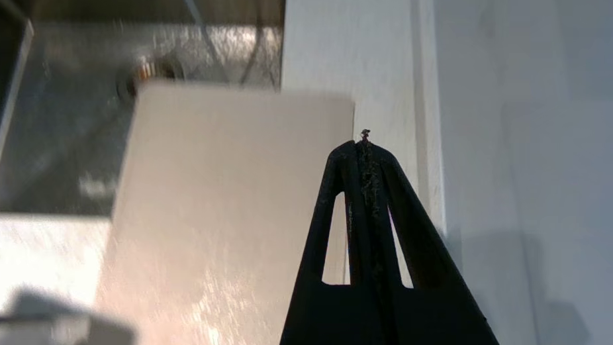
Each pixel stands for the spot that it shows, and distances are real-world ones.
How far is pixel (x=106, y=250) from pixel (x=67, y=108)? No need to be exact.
18 in.

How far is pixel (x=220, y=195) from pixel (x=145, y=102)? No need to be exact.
6 in.

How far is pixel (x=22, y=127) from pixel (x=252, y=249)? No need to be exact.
23 in.

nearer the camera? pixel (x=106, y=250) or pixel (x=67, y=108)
Pixel (x=106, y=250).

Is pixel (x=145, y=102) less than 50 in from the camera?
Yes.

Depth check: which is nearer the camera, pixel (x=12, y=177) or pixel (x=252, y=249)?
Pixel (x=252, y=249).

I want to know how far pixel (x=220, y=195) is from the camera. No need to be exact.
19 in.

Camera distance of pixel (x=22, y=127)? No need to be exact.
31 in.

